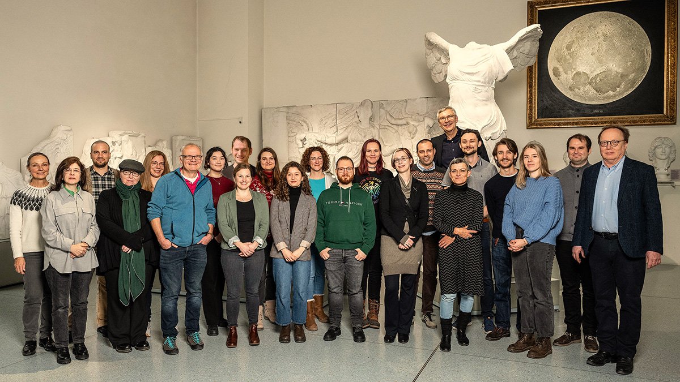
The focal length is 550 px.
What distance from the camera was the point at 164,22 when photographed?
394 inches

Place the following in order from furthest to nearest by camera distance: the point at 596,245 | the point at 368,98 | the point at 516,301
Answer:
1. the point at 368,98
2. the point at 516,301
3. the point at 596,245

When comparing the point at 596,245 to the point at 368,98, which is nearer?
the point at 596,245

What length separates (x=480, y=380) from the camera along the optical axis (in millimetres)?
3600

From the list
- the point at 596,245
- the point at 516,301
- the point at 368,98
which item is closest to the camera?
the point at 596,245

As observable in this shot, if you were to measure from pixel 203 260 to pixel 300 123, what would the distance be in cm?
637

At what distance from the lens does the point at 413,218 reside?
14.4ft

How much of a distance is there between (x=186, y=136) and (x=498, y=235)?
24.4 ft

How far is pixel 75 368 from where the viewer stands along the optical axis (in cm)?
384

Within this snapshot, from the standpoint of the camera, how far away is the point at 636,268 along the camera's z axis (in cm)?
367

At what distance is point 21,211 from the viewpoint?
3.96 m

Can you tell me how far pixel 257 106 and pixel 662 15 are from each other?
7083mm

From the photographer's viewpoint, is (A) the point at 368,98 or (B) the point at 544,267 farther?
(A) the point at 368,98

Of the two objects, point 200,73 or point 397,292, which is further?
point 200,73

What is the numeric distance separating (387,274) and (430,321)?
2.80 ft

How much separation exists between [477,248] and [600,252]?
2.88 ft

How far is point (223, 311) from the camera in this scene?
16.9 feet

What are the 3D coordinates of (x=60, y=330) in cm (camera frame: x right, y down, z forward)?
(-200, 100, 392)

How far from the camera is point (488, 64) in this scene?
21.9ft

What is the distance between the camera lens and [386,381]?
358 cm

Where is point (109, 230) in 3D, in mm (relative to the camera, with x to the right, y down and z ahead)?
(-1704, 293, 4035)

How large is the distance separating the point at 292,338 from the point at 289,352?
340 mm

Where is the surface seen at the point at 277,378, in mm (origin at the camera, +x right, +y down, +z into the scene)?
(-417, 1248, 3639)
